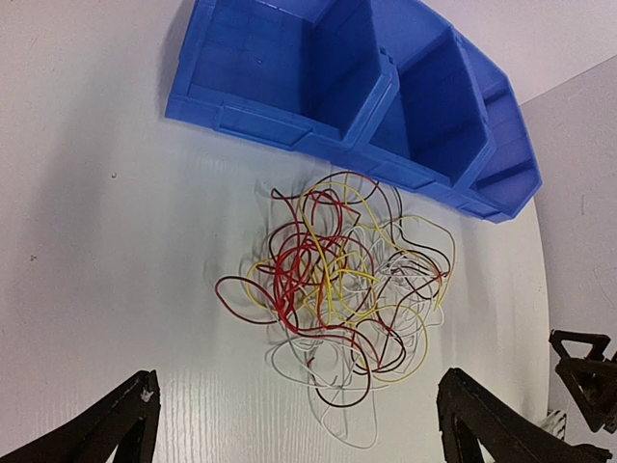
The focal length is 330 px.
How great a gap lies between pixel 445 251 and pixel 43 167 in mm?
434

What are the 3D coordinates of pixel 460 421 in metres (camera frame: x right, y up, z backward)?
(0.048, -0.058, -0.078)

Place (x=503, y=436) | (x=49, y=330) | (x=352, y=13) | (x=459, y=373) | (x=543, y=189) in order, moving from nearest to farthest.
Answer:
(x=503, y=436), (x=459, y=373), (x=49, y=330), (x=352, y=13), (x=543, y=189)

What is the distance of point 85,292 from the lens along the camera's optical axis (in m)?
0.193

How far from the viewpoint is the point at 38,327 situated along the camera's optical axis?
16.9 centimetres

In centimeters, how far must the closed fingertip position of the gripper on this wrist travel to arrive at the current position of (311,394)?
18.6

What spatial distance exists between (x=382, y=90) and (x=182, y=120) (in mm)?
157

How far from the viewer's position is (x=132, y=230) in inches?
8.72

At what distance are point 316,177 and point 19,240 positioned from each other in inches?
10.41

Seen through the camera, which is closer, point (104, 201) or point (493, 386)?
point (104, 201)

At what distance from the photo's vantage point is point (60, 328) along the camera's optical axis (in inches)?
6.97

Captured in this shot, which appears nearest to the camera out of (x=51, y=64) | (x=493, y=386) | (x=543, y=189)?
(x=51, y=64)

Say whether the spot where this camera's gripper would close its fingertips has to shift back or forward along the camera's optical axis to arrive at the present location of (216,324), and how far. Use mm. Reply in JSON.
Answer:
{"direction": "forward", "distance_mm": 141}

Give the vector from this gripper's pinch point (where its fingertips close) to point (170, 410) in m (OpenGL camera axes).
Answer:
(-0.093, -0.080, -0.106)

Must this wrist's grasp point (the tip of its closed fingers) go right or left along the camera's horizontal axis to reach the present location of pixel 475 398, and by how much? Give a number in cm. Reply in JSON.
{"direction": "right", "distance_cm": 4.8}

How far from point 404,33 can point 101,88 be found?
0.375 meters

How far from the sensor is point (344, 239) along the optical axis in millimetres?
309

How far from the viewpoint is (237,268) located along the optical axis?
255mm

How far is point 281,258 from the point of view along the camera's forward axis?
0.902 ft

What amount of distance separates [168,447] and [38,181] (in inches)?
8.60

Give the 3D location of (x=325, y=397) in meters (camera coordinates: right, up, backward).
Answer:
(0.023, -0.150, -0.260)

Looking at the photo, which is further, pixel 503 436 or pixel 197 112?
pixel 197 112

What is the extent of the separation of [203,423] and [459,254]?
362 millimetres

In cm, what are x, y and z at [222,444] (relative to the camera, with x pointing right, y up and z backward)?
(-5.9, -16.6, -20.8)

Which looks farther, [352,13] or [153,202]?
[352,13]

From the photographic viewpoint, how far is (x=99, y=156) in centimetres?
22.0

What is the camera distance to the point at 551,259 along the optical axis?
1.893 ft
